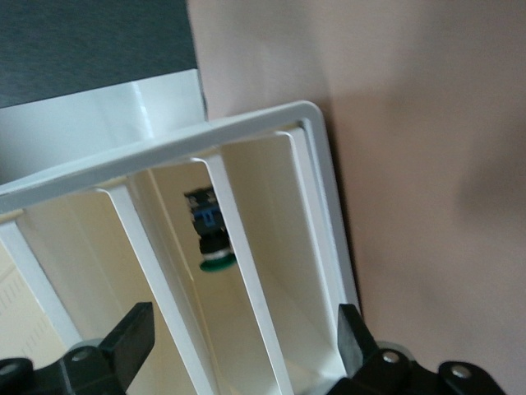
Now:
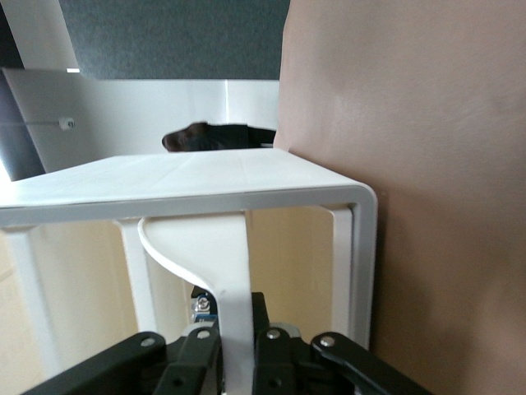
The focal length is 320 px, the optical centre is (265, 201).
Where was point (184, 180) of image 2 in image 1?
[149, 143]
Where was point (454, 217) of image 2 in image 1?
[384, 95]
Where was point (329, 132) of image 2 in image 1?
[262, 81]
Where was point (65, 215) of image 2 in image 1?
[51, 191]
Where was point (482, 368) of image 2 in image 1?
[430, 194]
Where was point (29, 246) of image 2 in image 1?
[20, 233]
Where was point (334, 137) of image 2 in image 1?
[269, 83]
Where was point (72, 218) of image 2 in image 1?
[59, 192]
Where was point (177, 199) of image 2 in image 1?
[155, 150]
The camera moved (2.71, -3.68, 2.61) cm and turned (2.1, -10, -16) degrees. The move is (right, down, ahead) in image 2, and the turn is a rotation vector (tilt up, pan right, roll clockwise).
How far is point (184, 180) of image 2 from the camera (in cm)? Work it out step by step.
In image 1: (149, 143)
Lens distortion: small
Without the rotation = (149, 143) rotated by (-2.1, 10, 16) degrees = (226, 136)
Disparity in y = 136 - 180 = -44 px
Pixels from centre = 136 - 201 = -65 px
Depth = (focal length * move down - pixels from centre * move ahead) / disparity = (320 * (-3.68) - (-65) * 2.61) / (-44) = (-1177.6 - (-169.65)) / (-44) = -1007.95 / (-44) = 22.9 cm
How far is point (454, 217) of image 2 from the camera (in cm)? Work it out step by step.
In image 1: (384, 95)
Lens distortion: small
Without the rotation = (384, 95) rotated by (-2.1, 10, 16) degrees = (477, 146)
Disparity in y = 146 - 217 = -71 px
Pixels from centre = 146 - 201 = -55 px
Depth = (focal length * move down - pixels from centre * move ahead) / disparity = (320 * (-3.68) - (-55) * 2.61) / (-71) = (-1177.6 - (-143.55)) / (-71) = -1034.05 / (-71) = 14.6 cm
